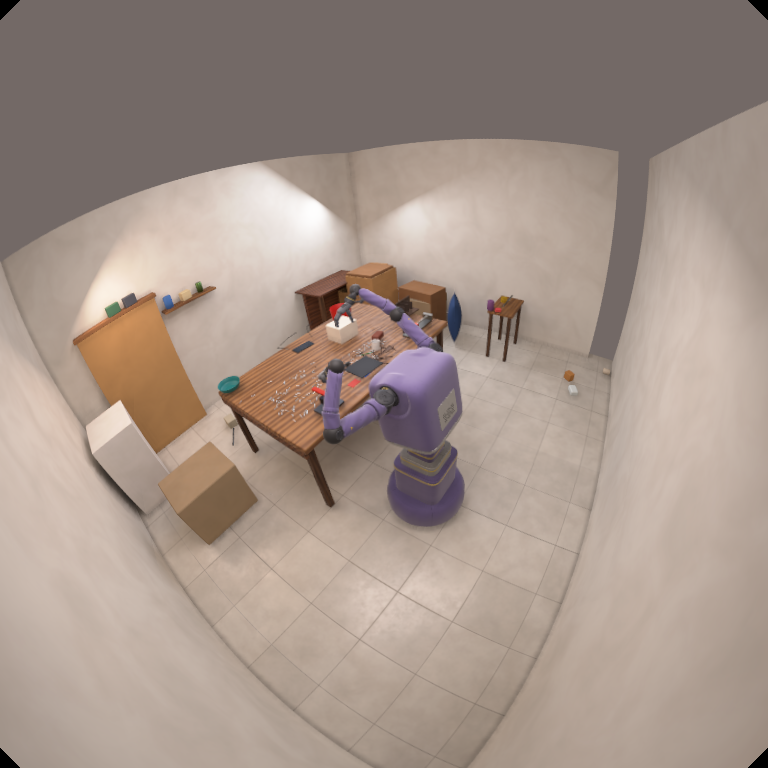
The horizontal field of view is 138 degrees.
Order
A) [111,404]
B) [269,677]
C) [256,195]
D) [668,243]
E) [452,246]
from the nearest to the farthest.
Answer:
[269,677] → [668,243] → [111,404] → [256,195] → [452,246]

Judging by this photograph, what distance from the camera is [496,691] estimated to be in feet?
3.644

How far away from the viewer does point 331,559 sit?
1.948 m

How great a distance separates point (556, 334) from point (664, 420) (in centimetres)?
280.2

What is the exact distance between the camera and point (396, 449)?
8.926ft

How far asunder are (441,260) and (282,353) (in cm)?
256.7

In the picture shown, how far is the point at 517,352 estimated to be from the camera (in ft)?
12.297

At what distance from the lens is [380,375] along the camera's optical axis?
5.411ft

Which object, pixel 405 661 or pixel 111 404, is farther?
pixel 111 404

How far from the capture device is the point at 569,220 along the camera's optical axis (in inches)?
109.49

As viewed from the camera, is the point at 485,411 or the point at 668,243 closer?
the point at 668,243

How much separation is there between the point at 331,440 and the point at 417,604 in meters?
1.253

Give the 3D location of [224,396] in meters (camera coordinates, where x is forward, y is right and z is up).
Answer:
(2.325, -1.271, -0.100)

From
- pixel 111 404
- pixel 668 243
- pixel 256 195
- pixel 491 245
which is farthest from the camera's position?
pixel 491 245

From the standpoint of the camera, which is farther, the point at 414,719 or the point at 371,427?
the point at 371,427

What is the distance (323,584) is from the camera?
5.896 feet

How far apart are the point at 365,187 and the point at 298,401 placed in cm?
353.4

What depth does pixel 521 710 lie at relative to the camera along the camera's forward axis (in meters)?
0.862

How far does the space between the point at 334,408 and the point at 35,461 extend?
5.030 feet

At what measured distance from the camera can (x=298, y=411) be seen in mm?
2099

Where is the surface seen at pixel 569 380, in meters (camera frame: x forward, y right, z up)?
(3.173, 2.086, 0.039)

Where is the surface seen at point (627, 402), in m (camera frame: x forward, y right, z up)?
(2.004, 1.920, -0.146)

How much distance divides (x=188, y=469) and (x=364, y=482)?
4.603 ft
